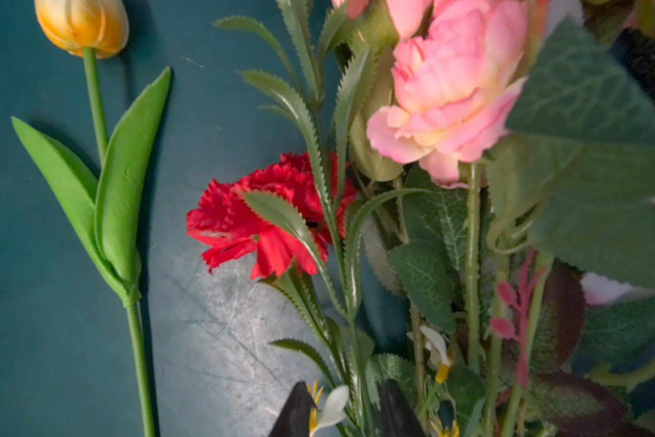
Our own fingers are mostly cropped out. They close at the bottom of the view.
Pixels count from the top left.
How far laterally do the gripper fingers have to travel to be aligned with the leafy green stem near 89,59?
It's 121 mm to the left.
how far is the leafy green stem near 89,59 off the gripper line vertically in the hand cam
Estimate: 94 mm up.
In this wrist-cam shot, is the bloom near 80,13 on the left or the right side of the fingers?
Easy: left.
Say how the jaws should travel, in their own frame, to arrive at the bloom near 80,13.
Move the gripper 117 mm to the left, 111 mm up and 98 mm forward.
